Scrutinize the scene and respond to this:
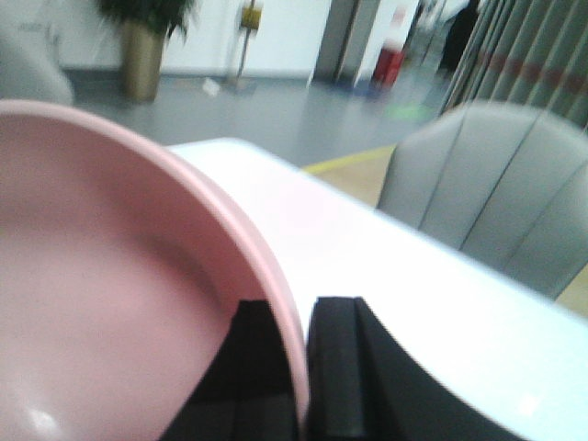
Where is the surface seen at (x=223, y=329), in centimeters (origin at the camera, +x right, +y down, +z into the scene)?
(-2.2, 4.0, 15.0)

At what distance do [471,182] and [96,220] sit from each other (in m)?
1.075

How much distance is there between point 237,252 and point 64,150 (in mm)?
53

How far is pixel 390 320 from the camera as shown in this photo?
51.6 centimetres

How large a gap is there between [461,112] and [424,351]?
30.36 inches

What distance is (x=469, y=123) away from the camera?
1.082 m

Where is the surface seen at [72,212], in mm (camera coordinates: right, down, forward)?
(-68, 1, 142)

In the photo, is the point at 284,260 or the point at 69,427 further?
the point at 284,260

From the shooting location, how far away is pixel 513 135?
1060 mm

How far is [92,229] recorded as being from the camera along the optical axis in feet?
0.483

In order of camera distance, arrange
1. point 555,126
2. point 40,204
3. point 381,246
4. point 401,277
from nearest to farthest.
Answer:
point 40,204
point 401,277
point 381,246
point 555,126

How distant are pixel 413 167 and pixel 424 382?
1.054 meters

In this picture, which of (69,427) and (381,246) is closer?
(69,427)

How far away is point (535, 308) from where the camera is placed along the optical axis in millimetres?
607

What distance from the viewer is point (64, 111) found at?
4.06 inches

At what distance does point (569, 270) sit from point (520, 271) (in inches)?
4.42

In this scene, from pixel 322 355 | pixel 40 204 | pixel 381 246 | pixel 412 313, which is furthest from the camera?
pixel 381 246

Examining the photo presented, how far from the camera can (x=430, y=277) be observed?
619mm

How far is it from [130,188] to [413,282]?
51.7cm

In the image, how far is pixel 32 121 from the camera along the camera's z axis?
107 millimetres

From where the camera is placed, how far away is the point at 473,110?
109.1 cm

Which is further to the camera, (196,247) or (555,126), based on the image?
(555,126)

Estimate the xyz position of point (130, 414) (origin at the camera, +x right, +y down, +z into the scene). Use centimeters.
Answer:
(-5.4, 6.9, 15.3)
